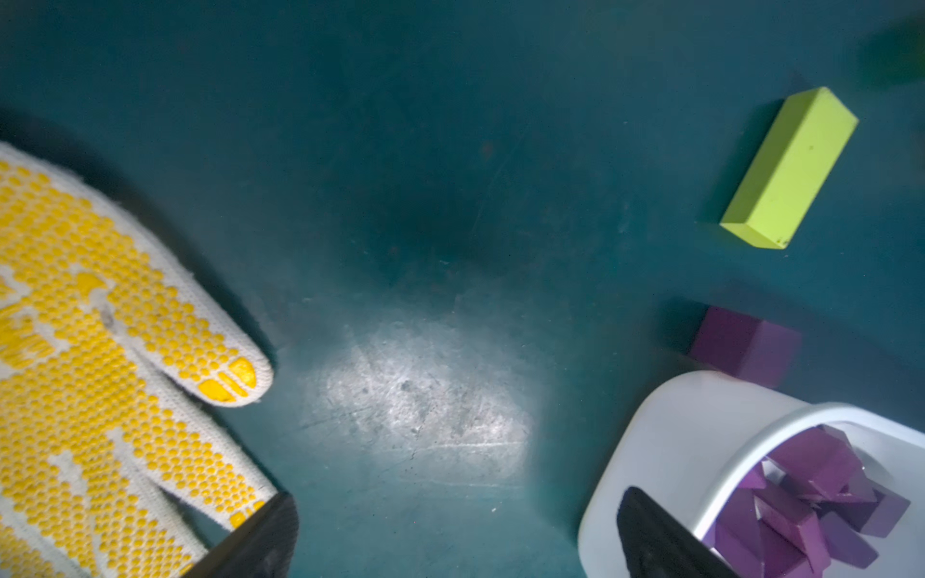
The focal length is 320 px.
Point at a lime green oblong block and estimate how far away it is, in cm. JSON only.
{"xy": [791, 170], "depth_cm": 14.8}
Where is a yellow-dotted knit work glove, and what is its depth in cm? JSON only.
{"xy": [100, 326], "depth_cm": 12.3}
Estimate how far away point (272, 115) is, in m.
0.121
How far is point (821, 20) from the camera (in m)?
0.149
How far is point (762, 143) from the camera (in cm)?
16.0
